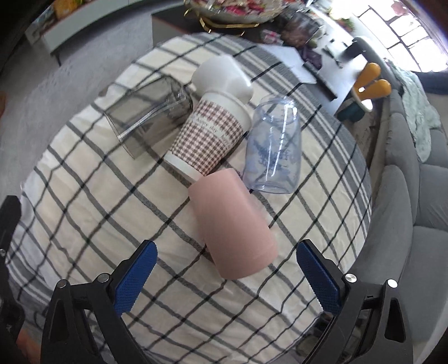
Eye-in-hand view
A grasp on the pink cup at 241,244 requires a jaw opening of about 7cm.
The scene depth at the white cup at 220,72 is 17cm.
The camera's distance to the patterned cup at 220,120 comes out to 16cm.
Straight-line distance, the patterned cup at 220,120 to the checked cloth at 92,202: 19cm.
